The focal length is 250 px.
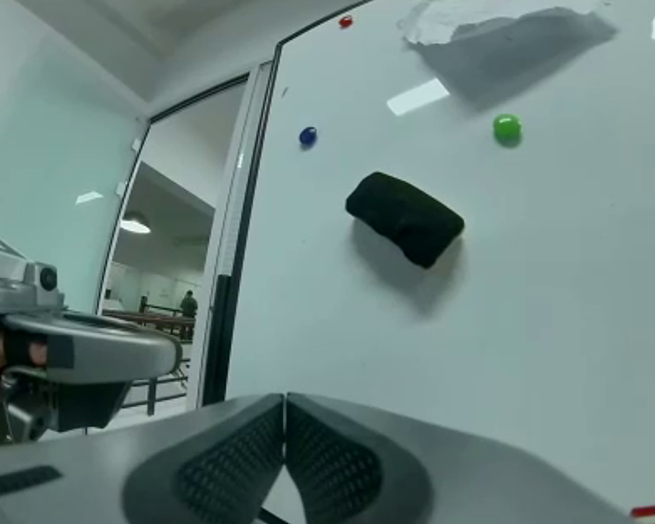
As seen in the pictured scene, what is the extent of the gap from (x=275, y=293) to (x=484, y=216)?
10.33 inches

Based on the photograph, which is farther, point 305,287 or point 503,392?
point 305,287

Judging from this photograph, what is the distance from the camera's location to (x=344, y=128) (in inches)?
14.67

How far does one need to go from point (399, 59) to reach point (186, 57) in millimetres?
2261

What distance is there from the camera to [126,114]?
1314 millimetres

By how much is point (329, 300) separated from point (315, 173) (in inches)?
7.63

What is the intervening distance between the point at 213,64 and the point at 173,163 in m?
0.85

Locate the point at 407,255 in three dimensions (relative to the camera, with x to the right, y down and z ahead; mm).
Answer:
(76, -6, 238)

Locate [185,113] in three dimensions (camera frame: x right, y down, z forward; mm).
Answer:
(-934, -1041, 1413)

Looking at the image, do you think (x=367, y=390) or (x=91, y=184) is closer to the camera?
(x=367, y=390)

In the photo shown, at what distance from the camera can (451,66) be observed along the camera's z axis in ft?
1.02

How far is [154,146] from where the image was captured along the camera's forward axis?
1559 mm

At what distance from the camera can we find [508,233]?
228 millimetres

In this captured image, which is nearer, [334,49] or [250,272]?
[250,272]

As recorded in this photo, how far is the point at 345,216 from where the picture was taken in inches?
12.59

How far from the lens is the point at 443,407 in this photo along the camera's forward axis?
206 millimetres

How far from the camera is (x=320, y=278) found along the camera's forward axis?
0.31m

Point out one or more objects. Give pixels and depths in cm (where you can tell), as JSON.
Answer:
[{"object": "pinned paper", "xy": [501, 12]}, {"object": "eraser", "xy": [406, 215], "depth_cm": 24.3}, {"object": "blue magnet", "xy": [307, 134], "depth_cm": 40.7}]
